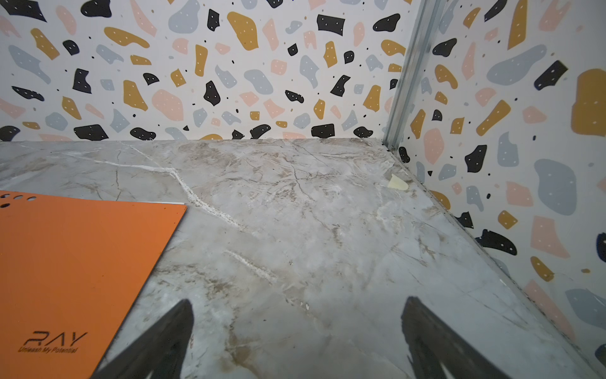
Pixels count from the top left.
[request] Can you tell how far the folder at (72,262) is from the camera (meters)?
[reply] 0.215m
[request] Give me the range from the camera to the spot at pixel (542,353). (in meters)
[reply] 0.174m
[request] How far is the small pale scrap at (397,182) located from the spot at pixel (547,297) (meters)?
[reply] 0.206m
[request] Please report the distance between the lens and the small pale scrap at (397,182). (in meters)
[reply] 0.353m
